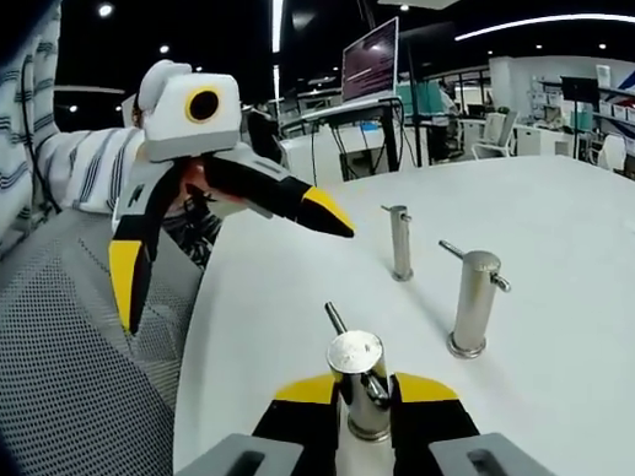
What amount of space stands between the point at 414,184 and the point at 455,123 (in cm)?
401.4

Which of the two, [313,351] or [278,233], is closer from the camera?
[313,351]

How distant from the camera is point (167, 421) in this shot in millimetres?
139

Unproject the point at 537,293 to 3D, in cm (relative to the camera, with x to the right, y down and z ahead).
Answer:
(17.2, 4.1, 14.7)

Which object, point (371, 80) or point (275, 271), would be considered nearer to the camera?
point (275, 271)

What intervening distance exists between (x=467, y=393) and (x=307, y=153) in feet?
6.511

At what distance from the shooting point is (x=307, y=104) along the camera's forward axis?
498.3cm

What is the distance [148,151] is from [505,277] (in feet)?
0.983

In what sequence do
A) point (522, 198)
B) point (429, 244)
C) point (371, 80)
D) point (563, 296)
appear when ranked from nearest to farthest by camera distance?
point (563, 296) → point (429, 244) → point (522, 198) → point (371, 80)

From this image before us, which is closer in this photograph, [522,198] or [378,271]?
[378,271]

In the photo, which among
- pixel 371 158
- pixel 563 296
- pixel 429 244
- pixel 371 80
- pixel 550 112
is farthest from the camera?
pixel 550 112

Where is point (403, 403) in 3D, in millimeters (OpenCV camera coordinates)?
(29, 59, 75)

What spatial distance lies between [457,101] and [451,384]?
6.223m

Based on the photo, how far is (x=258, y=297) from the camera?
0.766 feet

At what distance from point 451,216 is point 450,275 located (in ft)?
0.436

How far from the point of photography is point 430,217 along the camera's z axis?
0.311 meters

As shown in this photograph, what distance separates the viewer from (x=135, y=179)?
145 millimetres

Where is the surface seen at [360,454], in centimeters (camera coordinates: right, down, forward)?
(1.7, 10.3, 9.1)

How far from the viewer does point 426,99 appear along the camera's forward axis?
1.514m

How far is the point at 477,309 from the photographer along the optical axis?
0.110 meters

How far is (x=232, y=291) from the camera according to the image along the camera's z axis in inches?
9.97

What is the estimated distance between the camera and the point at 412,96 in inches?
61.05

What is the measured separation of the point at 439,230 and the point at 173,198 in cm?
27.1
